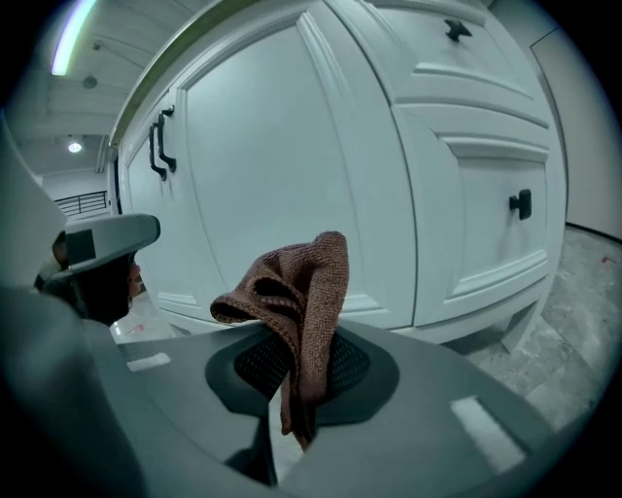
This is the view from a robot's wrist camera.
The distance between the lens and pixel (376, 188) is 11.1 centimeters.
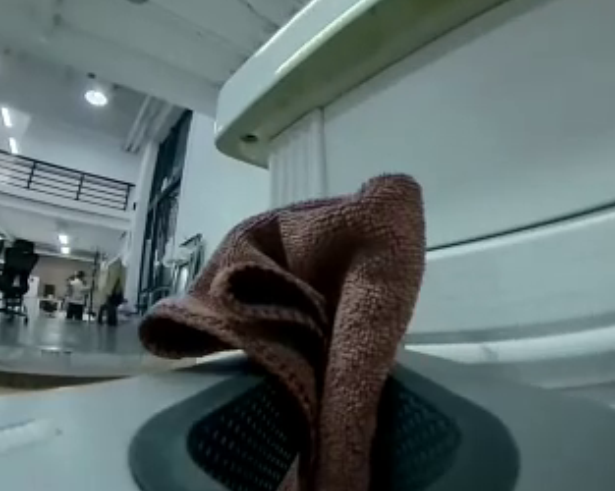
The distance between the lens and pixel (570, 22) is 6.4 centimeters.
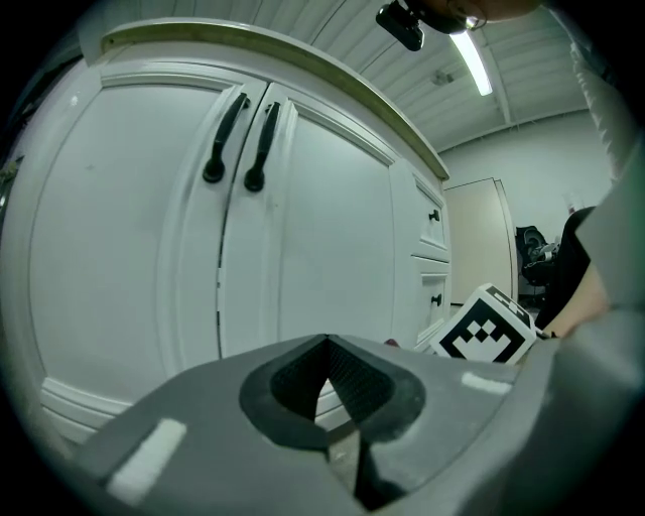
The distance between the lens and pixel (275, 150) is 13.7 centimeters.
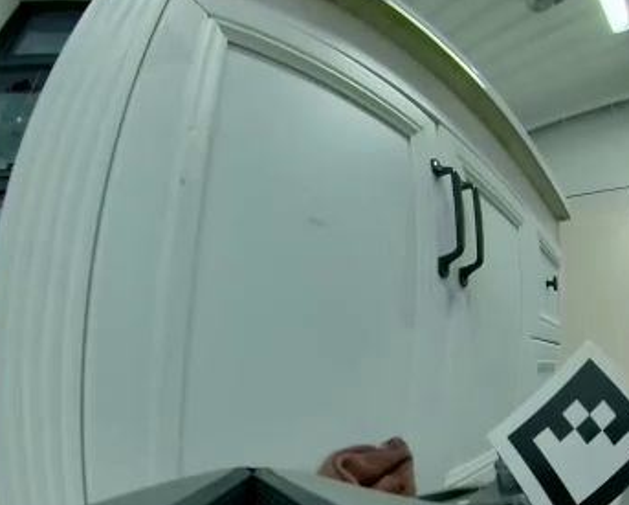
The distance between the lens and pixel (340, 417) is 17.1 centimeters.
